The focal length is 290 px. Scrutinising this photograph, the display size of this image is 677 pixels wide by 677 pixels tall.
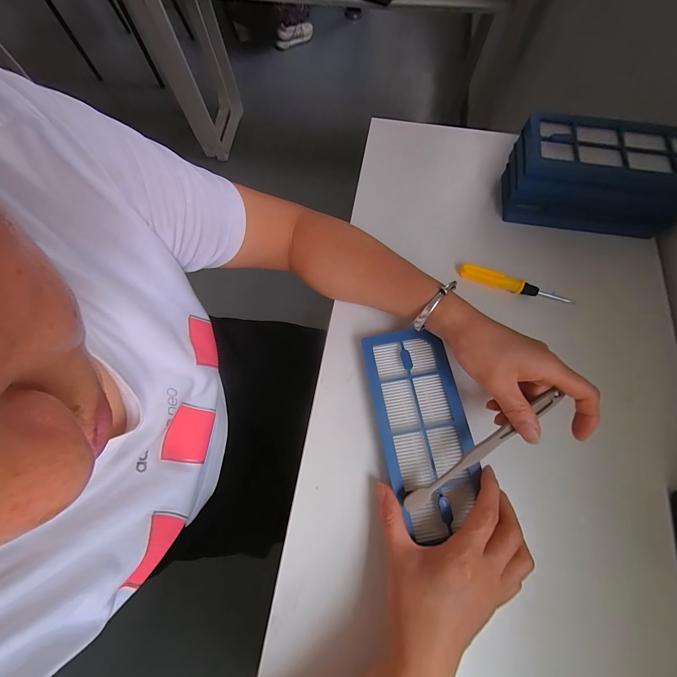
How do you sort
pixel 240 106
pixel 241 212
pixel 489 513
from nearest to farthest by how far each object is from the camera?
1. pixel 489 513
2. pixel 241 212
3. pixel 240 106

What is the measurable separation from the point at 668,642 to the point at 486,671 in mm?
155

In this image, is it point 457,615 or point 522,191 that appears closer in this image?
point 457,615

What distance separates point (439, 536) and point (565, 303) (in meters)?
0.293

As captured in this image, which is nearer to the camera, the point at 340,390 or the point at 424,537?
the point at 424,537

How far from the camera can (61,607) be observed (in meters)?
0.162

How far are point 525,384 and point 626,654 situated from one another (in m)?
0.235

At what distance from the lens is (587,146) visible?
332 millimetres

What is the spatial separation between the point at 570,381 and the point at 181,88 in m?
1.526

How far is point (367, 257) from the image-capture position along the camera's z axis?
0.302 metres

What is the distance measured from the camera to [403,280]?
0.944 feet

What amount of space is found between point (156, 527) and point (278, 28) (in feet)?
6.874

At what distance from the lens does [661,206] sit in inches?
12.91

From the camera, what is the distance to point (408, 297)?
284 millimetres

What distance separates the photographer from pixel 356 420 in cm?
30.7

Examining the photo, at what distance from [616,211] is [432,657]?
18.96 inches

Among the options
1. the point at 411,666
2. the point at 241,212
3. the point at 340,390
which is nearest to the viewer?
the point at 411,666

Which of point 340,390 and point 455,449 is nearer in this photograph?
point 455,449

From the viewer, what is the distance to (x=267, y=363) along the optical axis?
0.518 m

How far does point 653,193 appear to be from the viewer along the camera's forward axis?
322mm

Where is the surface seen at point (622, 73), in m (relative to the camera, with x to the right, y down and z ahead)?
(1.008, -0.941, 1.020)

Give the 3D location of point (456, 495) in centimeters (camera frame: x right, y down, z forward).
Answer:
(11.0, 14.5, 26.6)

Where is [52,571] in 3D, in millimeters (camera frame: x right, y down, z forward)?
(-162, 132, 163)
